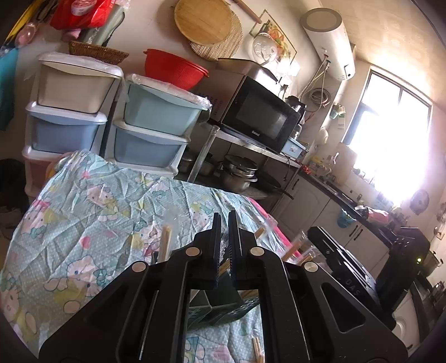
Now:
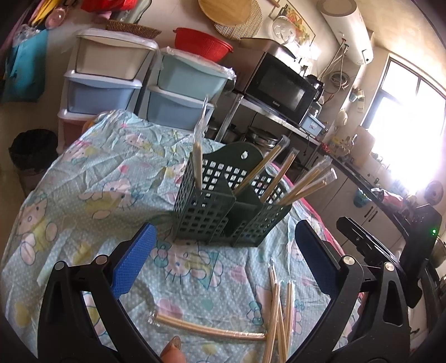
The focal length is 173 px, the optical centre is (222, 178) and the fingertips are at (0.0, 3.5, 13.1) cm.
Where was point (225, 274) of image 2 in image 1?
[208, 356]
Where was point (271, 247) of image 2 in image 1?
[255, 316]
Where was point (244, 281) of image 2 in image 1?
[227, 359]
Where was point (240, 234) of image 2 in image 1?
[220, 319]
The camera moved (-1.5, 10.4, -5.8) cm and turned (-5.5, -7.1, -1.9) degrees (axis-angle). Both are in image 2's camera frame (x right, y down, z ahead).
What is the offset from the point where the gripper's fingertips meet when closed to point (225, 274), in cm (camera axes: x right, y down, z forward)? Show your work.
Same point in image 1: (208, 356)
Lens distortion: too large to triangulate
Depth ≈ 23.6 cm
Right of the camera ≈ 0.5 cm
Down from the camera ≈ 14.7 cm
From the fingertips = (right, down, depth) - fingertips = (0.5, 14.7, 23.6) - (0.0, 3.5, 13.1) = (0.5, 11.2, 10.5) cm
Is that point where the fingertips would close? no
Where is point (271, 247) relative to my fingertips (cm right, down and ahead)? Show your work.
Same point in image 1: (255, 316)
Lens distortion: too large to triangulate
Depth ≈ 32.9 cm
Right of the camera ≈ 10.3 cm
Down from the camera ≈ 14.5 cm
From the fingertips = (right, down, depth) - fingertips = (10.3, 14.5, 32.9) - (0.0, 3.5, 13.1) = (10.3, 11.0, 19.8) cm
Is that point where the fingertips would close? no
